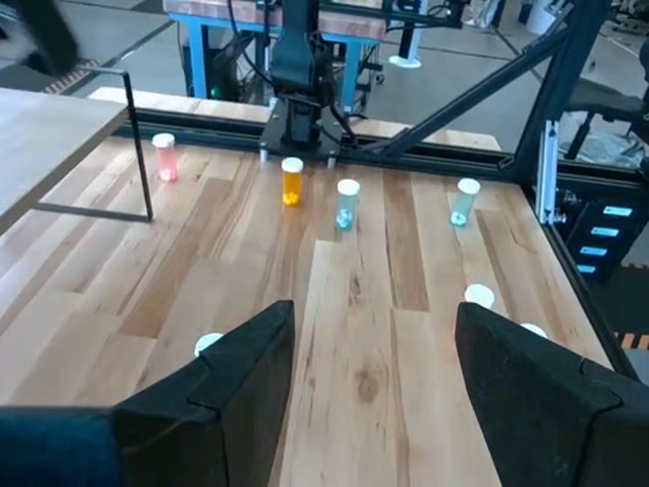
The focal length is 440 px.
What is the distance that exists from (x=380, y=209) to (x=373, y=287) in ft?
0.530

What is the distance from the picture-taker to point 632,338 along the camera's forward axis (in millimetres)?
1572

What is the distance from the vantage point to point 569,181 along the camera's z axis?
2.276 ft

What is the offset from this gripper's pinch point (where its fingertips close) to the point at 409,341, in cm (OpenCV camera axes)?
(7.0, 7.9, 32.8)

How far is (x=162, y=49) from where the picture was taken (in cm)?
353.4

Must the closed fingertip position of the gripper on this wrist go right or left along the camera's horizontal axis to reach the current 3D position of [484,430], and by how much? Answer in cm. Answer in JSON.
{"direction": "right", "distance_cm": 1.8}

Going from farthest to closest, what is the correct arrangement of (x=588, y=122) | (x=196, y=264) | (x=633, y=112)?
(x=588, y=122), (x=633, y=112), (x=196, y=264)

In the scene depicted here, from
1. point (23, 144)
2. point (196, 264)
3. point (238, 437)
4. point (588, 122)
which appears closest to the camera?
point (238, 437)

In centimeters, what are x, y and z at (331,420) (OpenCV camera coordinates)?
(0.7, 14.9, 36.8)

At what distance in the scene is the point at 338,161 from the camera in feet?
2.336

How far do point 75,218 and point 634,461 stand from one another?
1.997ft

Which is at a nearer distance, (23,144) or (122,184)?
(23,144)

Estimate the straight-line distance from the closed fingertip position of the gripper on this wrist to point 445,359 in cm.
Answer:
34.4

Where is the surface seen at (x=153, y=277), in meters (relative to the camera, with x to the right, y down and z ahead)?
(-0.184, 0.037, 0.481)

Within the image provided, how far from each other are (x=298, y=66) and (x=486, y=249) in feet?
1.186

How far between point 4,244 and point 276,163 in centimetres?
36.6

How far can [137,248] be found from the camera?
0.516m

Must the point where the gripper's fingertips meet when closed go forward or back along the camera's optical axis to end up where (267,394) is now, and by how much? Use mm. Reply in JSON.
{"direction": "back", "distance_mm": 31}

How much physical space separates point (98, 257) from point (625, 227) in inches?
31.49

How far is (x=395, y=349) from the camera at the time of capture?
1.404ft

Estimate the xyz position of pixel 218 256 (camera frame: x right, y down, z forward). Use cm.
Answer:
(-12.3, 1.5, 51.6)

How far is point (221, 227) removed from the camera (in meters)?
0.558

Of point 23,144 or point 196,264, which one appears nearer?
point 23,144

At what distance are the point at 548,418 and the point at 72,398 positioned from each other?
401 millimetres

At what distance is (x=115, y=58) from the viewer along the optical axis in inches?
127.42

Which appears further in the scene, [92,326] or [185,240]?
[185,240]

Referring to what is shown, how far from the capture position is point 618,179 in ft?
2.333
